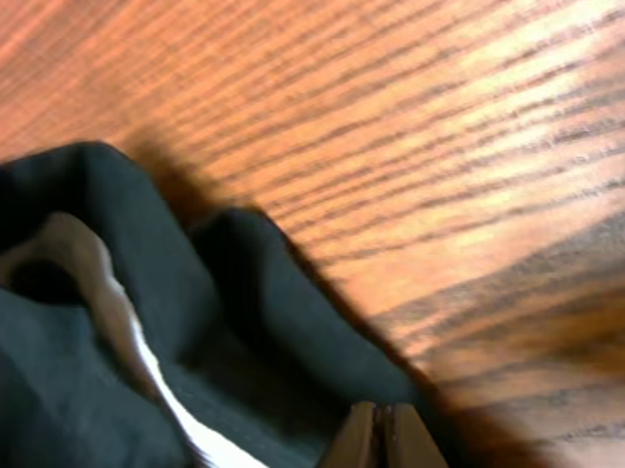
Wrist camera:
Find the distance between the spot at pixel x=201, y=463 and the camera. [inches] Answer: That's 5.9 in.
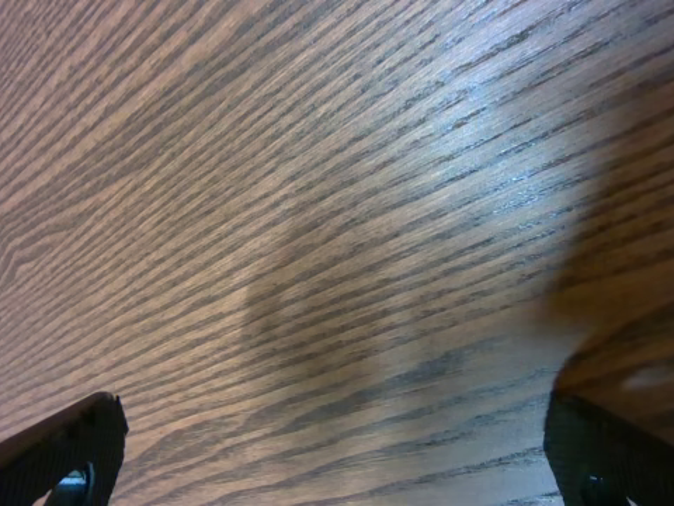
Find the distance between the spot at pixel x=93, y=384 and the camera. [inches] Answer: That's 7.0 in.
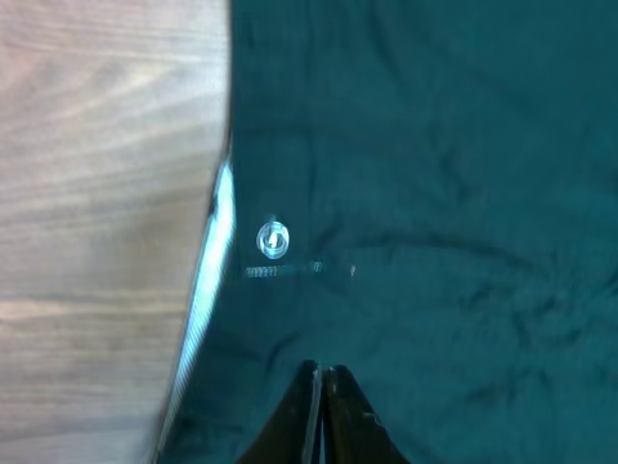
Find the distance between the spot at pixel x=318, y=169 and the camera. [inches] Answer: That's 9.5 in.
